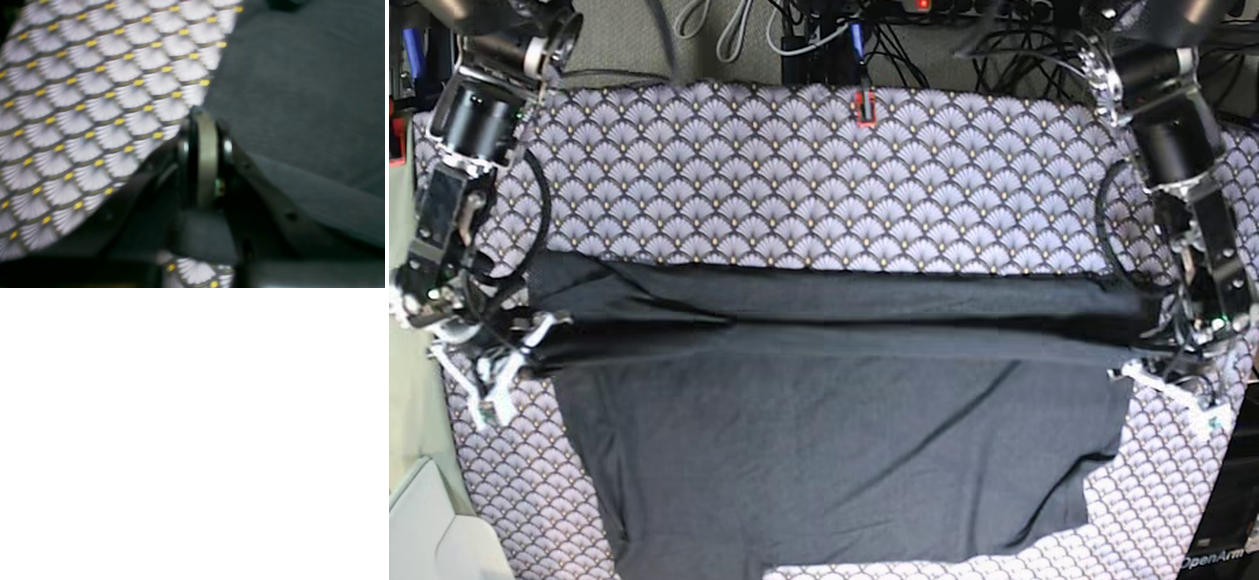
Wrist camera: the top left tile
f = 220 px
Estimate how far from the lens the fabric at 319,99 is. Give it in cm. 20.1 cm.
Can you tell if the spot at 248,73 is more than 10 cm away from the camera? Yes.
Find the distance between the spot at 308,109 and the camera. Give it in cm. 20.0 cm.
Compute the depth of the spot at 141,151 in camera coordinates. Give it in cm. 19.9 cm.
What distance separates the spot at 145,66 from the camera? Give it in cm. 21.0 cm.
What distance is the spot at 76,57 from the camera at? Give it in cm. 21.4 cm.
Tell me if the spot at 381,70 is nearer to the camera than 10 cm. No.
What's the distance to the spot at 42,82 from the camera position? Give it in cm. 21.2 cm.
